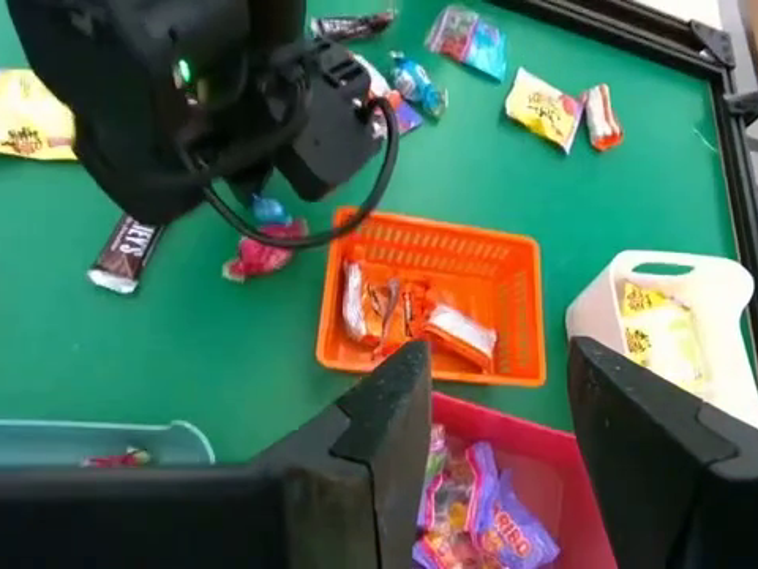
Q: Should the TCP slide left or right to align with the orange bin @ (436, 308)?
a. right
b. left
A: b
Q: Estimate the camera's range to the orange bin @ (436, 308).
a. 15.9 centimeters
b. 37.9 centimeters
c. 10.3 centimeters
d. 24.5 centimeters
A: b
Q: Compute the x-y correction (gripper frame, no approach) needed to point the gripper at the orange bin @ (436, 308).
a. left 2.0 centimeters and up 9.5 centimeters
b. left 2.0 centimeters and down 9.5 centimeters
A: b
